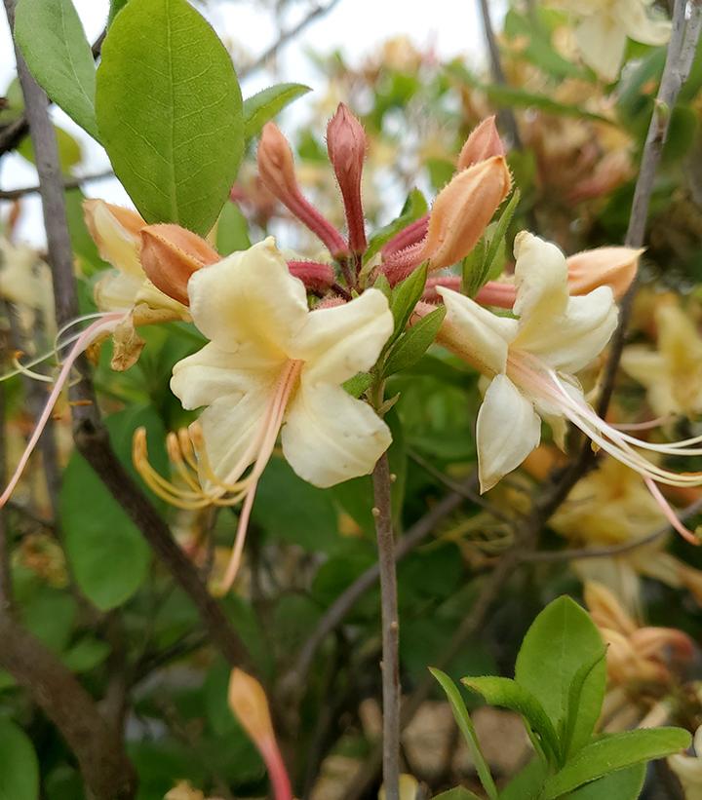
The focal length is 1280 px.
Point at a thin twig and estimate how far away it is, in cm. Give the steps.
Position in the image: (370, 581)
Opposite edges: (281, 684), (472, 476)
Span in the image = √((472 - 281)² + (684 - 476)²) = 282 px
Real span ≈ 7.4 cm
Depth = focal length · real span / span in the image = 1280 · 7.4 / 282 = 33.6 cm
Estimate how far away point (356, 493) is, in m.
0.30
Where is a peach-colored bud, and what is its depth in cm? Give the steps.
Position in the image: (348, 170)
Opposite edges: (340, 103), (358, 251)
Span in the image = √((358 - 340)² + (251 - 103)²) = 149 px
Real span ≈ 2.9 cm
Depth = focal length · real span / span in the image = 1280 · 2.9 / 149 = 24.9 cm
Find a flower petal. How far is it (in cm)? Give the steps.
Position in the image: (249, 300)
Opposite edges: (188, 294), (306, 306)
Span in the image = √((306 - 188)² + (306 - 294)²) = 119 px
Real span ≈ 2.0 cm
Depth = focal length · real span / span in the image = 1280 · 2.0 / 119 = 21.5 cm
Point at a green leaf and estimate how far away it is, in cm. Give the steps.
Position in the image: (104, 519)
Opposite edges: (97, 605), (120, 412)
Span in the image = √((120 - 97)² + (605 - 412)²) = 194 px
Real span ≈ 4.8 cm
Depth = focal length · real span / span in the image = 1280 · 4.8 / 194 = 31.7 cm
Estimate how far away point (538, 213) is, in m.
0.44
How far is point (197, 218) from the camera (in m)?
0.24
